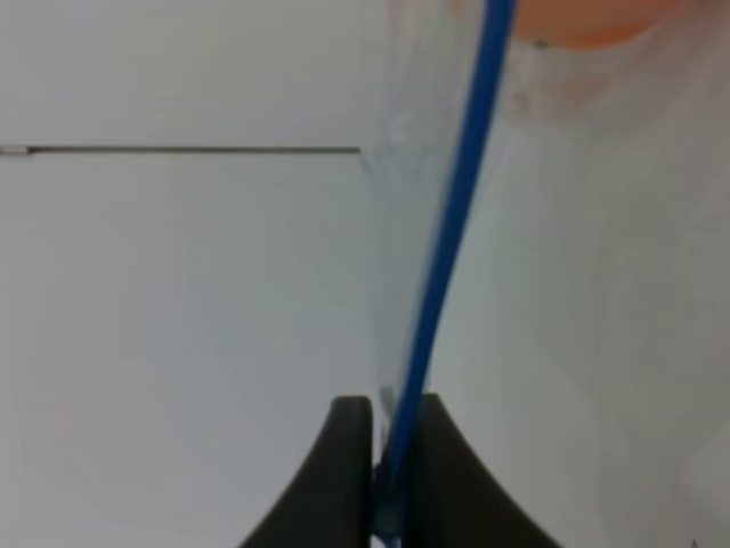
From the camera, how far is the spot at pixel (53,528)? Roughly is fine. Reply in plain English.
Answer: From the viewpoint of this photo, the spot at pixel (53,528) is 47 centimeters away.
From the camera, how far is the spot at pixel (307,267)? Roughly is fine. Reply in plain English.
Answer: From the viewpoint of this photo, the spot at pixel (307,267) is 43 centimeters away.
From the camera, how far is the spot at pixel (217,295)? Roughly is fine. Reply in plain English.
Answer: From the viewpoint of this photo, the spot at pixel (217,295) is 43 centimeters away.
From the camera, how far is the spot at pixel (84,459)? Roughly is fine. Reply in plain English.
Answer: From the viewpoint of this photo, the spot at pixel (84,459) is 45 centimeters away.
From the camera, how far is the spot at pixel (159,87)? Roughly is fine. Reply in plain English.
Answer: From the viewpoint of this photo, the spot at pixel (159,87) is 37 centimeters away.
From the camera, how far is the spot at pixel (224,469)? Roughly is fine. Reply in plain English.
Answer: From the viewpoint of this photo, the spot at pixel (224,469) is 47 centimeters away.
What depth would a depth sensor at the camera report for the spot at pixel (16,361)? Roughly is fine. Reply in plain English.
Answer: The z-distance from the camera to the spot at pixel (16,361) is 42 centimeters.
